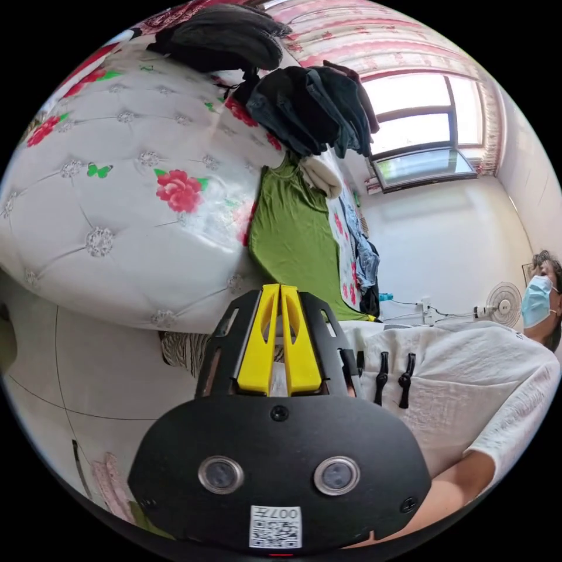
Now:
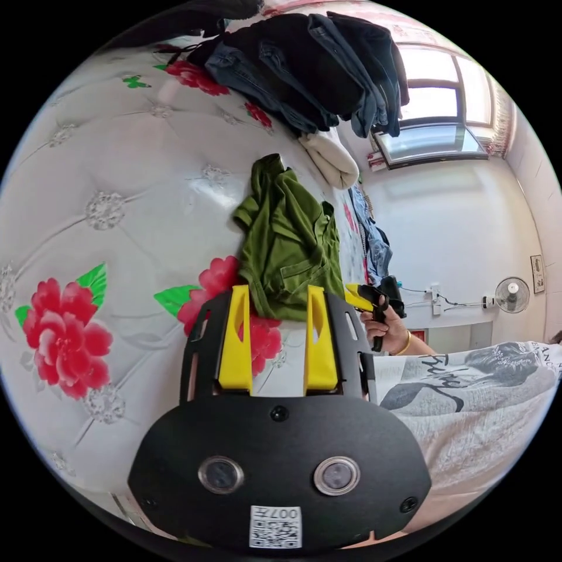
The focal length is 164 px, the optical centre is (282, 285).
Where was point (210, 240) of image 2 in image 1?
[248, 192]
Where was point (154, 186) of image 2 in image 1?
[228, 164]
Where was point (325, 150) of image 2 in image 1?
[317, 168]
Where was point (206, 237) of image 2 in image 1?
[246, 190]
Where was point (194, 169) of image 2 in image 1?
[243, 163]
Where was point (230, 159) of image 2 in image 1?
[258, 163]
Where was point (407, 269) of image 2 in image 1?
[398, 283]
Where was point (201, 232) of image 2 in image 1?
[245, 187]
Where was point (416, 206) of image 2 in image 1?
[408, 226]
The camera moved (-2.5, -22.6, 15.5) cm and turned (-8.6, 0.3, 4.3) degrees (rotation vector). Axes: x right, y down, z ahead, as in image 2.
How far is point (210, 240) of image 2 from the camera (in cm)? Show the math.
Same point in image 1: (248, 192)
Lens distortion: too large to triangulate
Estimated depth: about 17.4 cm
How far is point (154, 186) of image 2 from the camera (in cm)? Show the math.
Same point in image 1: (228, 164)
Lens distortion: too large to triangulate
Estimated depth: about 12.0 cm
